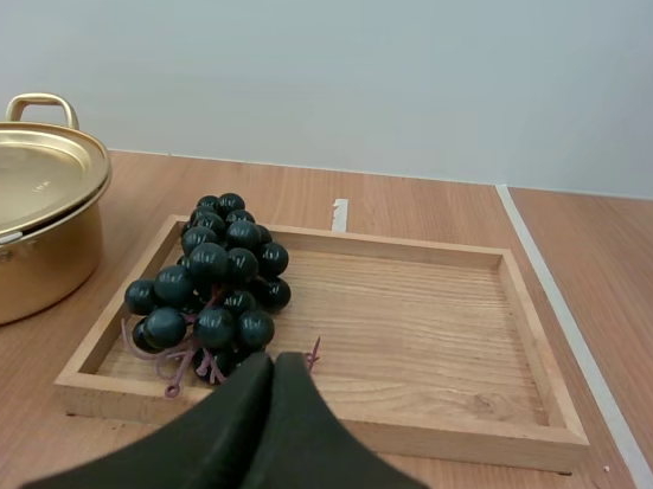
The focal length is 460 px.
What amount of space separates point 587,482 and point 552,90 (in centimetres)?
33.7

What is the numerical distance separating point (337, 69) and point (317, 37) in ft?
0.109

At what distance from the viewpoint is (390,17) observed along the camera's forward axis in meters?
0.397

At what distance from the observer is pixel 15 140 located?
34.0 centimetres

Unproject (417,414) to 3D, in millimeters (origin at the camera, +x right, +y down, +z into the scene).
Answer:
(48, 90, 241)

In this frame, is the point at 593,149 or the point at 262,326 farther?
the point at 593,149

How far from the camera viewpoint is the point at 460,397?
0.825 feet

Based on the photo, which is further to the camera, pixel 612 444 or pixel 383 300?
pixel 383 300

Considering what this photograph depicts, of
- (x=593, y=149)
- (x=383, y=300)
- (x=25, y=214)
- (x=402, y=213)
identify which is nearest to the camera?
(x=25, y=214)

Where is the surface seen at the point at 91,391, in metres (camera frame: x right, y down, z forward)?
(-0.116, 0.073, 0.225)

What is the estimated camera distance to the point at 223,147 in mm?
481

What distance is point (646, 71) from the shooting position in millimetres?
406

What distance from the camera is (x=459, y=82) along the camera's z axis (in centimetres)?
42.4

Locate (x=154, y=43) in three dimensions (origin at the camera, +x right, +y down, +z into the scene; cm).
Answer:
(-15.9, -18.7, 42.5)

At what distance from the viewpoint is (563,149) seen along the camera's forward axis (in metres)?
0.453

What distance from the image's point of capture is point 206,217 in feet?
0.968

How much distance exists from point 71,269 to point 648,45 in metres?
0.492

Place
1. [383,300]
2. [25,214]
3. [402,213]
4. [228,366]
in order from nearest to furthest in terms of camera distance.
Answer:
[228,366] → [25,214] → [383,300] → [402,213]

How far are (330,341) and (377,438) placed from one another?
0.225 feet

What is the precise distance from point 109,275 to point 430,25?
333 millimetres

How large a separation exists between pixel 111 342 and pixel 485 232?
30.6cm

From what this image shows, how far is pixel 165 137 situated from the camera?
0.480 metres
